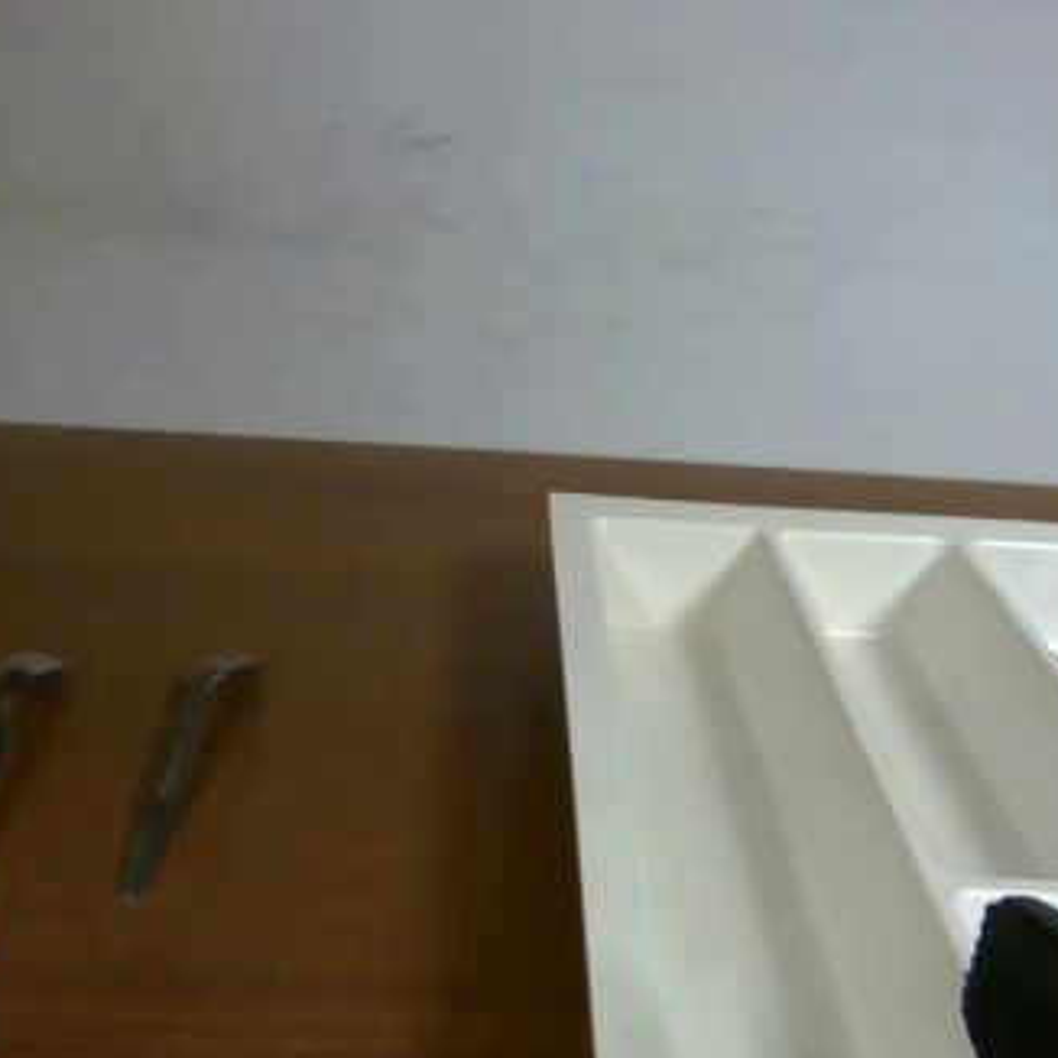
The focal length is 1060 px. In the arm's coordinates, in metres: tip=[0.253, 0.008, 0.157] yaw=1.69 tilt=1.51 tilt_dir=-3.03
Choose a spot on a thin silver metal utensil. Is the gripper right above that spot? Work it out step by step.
Thin silver metal utensil: pixel (228, 666)
Going straight down, the gripper lands: below the image
Gap right in the image ≈ -0.088 m
Gap up in the image ≈ 0.281 m
Image right, in the arm's axes = (cos(yaw), sin(yaw)) = (cos(1.69), sin(1.69)) = (-0.119, 0.993)
Image up, in the arm's axes = (-sin(yaw), cos(yaw)) = (-0.993, -0.119)
Move = gap right * image right + gap up * image up = -0.088 * (-0.119, 0.993) + 0.281 * (-0.993, -0.119) = (-0.269, -0.121) m
Goal = tip + move = (0.253, 0.008) + (-0.269, -0.121) = (-0.016, -0.113) m
Length of the move = sqrt((-0.269)^2 + (-0.121)^2) = 0.295 m
Lined up (within 0.02 m)? 0.295 >= 0.02, so no
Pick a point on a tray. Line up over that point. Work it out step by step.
Tray: pixel (920, 712)
Going straight down, the gripper lands: below the image
Gap right in the image ≈ 0.192 m
Gap up in the image ≈ 0.280 m
Image right, in the arm's axes = (cos(yaw), sin(yaw)) = (cos(1.69), sin(1.69)) = (-0.119, 0.993)
Image up, in the arm's axes = (-sin(yaw), cos(yaw)) = (-0.993, -0.119)
Move = gap right * image right + gap up * image up = 0.192 * (-0.119, 0.993) + 0.280 * (-0.993, -0.119) = (-0.301, 0.157) m
Goal = tip + move = (0.253, 0.008) + (-0.301, 0.157) = (-0.048, 0.165) m
Length of the move = sqrt((-0.301)^2 + 0.157^2) = 0.339 m
Already lined up (within 0.02 m)? 0.339 >= 0.02, so no
